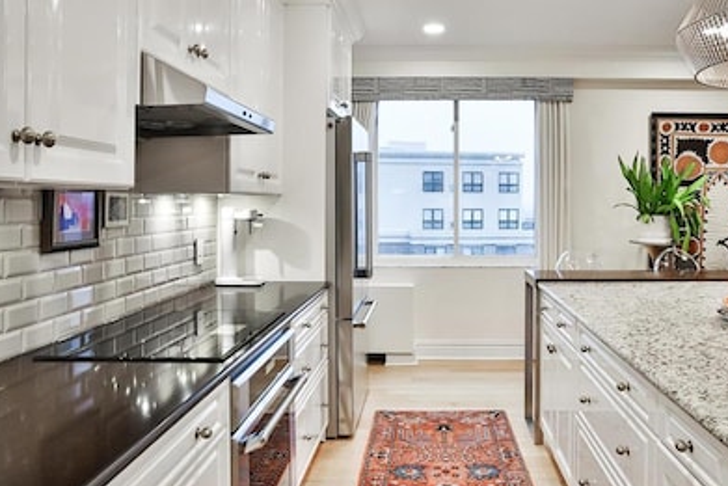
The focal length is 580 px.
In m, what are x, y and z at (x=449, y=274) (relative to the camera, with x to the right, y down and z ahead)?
(0.75, 0.27, 4.96)

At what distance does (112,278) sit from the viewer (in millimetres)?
2196

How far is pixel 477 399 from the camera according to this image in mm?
3950

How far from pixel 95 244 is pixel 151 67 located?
0.66 metres

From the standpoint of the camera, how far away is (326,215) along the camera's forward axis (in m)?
3.21

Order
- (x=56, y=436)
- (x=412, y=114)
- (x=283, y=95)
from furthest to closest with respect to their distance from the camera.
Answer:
1. (x=412, y=114)
2. (x=283, y=95)
3. (x=56, y=436)

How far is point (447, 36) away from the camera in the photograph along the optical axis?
14.2 feet

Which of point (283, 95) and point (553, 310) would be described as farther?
point (283, 95)

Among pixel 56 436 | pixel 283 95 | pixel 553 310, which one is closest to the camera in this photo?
pixel 56 436

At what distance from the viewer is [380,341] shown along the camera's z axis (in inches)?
192

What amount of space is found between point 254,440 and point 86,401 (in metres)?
0.56

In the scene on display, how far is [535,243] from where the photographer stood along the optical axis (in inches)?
193

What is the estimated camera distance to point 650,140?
15.6ft

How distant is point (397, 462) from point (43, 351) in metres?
1.85

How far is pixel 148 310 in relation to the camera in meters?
2.39

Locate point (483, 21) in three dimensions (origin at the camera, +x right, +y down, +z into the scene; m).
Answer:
(0.85, -1.56, 3.92)

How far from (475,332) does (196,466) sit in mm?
3765

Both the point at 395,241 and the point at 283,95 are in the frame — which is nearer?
the point at 283,95

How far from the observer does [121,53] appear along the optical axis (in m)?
1.59

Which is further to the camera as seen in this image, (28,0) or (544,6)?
(544,6)

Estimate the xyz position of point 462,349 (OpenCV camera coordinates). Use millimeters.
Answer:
(863, 901, 4969)

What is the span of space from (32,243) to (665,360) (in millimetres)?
1805

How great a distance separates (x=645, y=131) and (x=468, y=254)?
1.88 m
